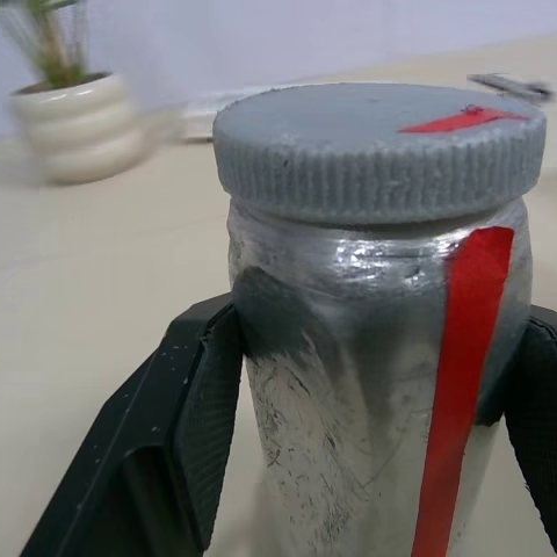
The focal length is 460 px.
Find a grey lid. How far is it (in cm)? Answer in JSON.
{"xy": [315, 153], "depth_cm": 5.7}
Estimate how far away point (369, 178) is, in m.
0.057
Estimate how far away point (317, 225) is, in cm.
6.3
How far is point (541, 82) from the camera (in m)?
0.462
